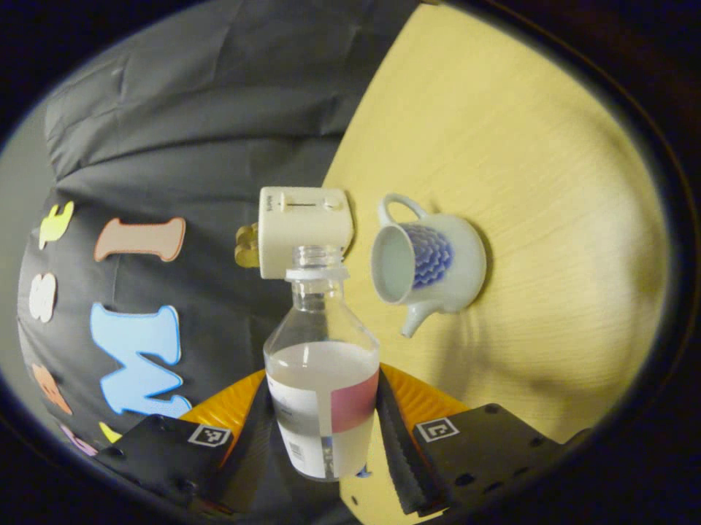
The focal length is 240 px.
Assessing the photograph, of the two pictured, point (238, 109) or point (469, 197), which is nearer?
point (469, 197)

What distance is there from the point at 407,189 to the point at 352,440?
263 mm

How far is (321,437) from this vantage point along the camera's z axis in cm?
8.9

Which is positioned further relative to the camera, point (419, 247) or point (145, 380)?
point (145, 380)

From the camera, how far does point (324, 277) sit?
106 millimetres

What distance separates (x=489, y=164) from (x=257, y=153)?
52.5 cm

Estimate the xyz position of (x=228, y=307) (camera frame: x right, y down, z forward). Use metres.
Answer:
(-0.280, 0.120, 0.480)

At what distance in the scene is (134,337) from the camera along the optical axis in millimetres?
351

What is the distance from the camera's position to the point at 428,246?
0.142m

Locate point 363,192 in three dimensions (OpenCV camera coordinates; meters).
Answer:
(0.022, -0.125, 0.351)

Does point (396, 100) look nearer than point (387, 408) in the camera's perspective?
No

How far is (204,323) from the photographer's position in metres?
0.445

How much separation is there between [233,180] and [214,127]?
0.191 metres

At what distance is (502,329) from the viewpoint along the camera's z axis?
14.6 centimetres

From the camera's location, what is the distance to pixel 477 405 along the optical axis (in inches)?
5.81

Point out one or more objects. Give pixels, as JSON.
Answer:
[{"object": "worktop", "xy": [542, 183]}, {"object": "water bottle", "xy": [322, 380]}]

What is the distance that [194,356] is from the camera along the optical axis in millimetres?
405

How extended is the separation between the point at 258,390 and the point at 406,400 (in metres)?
0.076
